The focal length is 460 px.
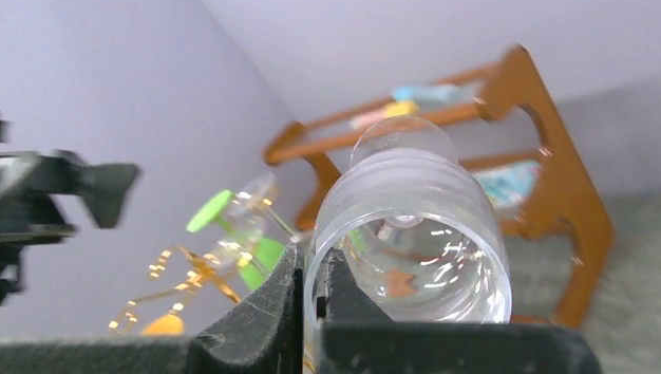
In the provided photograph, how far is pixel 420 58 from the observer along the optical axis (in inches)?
28.29

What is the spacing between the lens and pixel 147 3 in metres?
0.887

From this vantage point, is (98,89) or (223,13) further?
(223,13)

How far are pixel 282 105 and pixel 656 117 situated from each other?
69.7 centimetres

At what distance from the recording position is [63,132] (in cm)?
78.8

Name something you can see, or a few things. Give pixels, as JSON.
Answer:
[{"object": "glass", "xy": [409, 237]}]

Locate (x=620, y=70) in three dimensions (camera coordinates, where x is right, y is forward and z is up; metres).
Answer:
(0.349, 0.547, 0.140)

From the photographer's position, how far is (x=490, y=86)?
46.7cm

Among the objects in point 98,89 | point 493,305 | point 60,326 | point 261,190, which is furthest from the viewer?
point 98,89

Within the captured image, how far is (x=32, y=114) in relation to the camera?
2.517ft

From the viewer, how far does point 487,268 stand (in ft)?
0.472

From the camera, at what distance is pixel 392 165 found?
153 mm

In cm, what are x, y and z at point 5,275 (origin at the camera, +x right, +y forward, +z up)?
(-31.0, 43.5, -8.4)

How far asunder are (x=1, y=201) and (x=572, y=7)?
60.0 centimetres

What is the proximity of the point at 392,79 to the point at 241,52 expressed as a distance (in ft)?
1.211

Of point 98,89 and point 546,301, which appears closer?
point 546,301

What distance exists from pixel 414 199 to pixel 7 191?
32.5cm

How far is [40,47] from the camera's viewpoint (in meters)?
0.785
